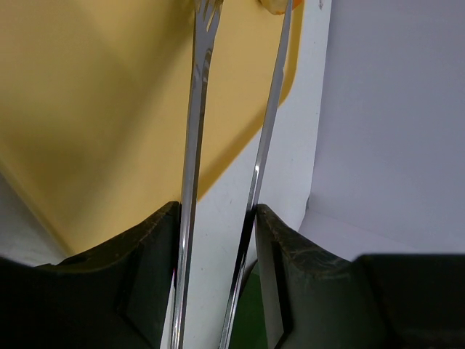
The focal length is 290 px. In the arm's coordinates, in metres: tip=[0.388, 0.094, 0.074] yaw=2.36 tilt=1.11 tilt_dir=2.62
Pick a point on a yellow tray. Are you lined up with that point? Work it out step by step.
Yellow tray: at (96, 70)
Where the gripper would land if lowered vertically: (133, 178)
Offset right in the image: about -0.007 m
Offset up in the image: about 0.065 m
Image right, in the arm's axes = (cos(yaw), sin(yaw)) = (cos(2.36), sin(2.36)) = (-0.710, 0.704)
Image up, in the arm's axes = (-sin(yaw), cos(yaw)) = (-0.704, -0.710)
Move = offset right * image right + offset up * image up = -0.007 * (-0.710, 0.704) + 0.065 * (-0.704, -0.710) = (-0.041, -0.051) m
Target = tip + move = (0.388, 0.094) + (-0.041, -0.051) = (0.347, 0.043) m
Length of the move = sqrt((-0.041)^2 + (-0.051)^2) = 0.065 m
Lined up (within 0.02 m)? 0.065 >= 0.02, so no
